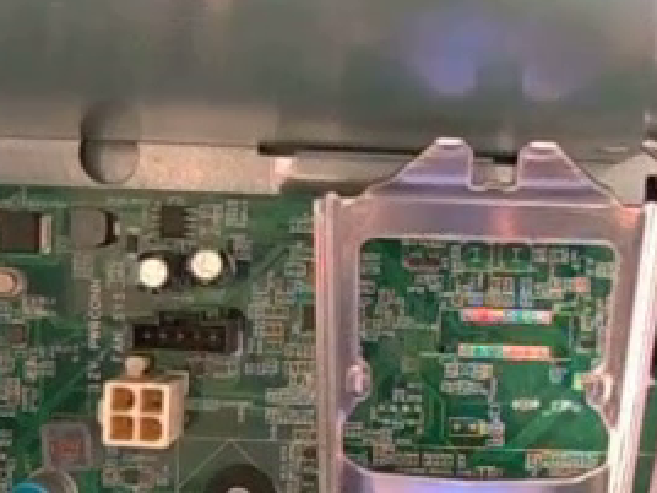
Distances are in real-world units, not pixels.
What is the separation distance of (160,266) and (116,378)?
0.023 meters

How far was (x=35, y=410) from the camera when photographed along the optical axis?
15.9cm

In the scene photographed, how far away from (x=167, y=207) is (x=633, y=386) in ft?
0.253

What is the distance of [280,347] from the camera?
15.7 cm

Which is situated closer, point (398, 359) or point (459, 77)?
point (459, 77)

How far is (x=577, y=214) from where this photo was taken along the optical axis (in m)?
0.131

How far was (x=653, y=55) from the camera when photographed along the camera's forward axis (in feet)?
0.287

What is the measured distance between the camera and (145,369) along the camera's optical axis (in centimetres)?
15.5

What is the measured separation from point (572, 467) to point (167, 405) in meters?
0.065

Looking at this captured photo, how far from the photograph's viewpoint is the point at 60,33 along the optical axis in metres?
0.094

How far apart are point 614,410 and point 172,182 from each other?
81 mm

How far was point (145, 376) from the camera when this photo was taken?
15.2 cm

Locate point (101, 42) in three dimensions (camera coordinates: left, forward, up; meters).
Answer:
(0.022, 0.097, 0.019)

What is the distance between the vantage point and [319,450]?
5.64 inches

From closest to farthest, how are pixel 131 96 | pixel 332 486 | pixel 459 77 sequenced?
pixel 459 77 < pixel 131 96 < pixel 332 486

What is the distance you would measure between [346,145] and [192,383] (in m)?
0.046

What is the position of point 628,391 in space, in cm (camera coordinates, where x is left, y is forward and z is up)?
(-4.3, 13.7, -2.1)

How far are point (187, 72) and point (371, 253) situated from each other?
5.7cm

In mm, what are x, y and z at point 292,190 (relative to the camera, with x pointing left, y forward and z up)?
(6, 164, 9)

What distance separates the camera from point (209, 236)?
159 mm

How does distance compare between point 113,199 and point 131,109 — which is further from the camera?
point 113,199

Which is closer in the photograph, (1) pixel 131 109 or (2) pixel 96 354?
(1) pixel 131 109

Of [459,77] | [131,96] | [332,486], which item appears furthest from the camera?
[332,486]
